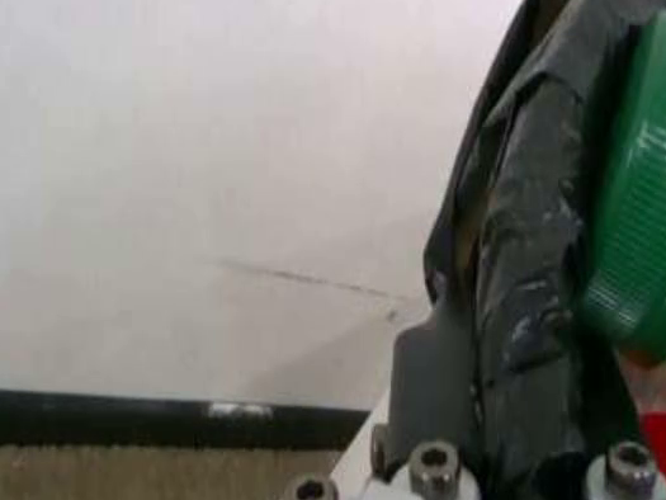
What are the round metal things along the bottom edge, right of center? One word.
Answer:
Bolts
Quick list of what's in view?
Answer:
Taped gripper finger, bolts, ridged green object, white surface with dark edge
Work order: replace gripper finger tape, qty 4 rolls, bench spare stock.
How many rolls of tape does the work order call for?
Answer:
The work order calls for 4 rolls.
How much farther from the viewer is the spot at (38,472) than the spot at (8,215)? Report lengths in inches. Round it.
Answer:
5
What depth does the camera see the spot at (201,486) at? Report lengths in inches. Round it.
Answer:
21
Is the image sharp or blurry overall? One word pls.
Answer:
Blurry
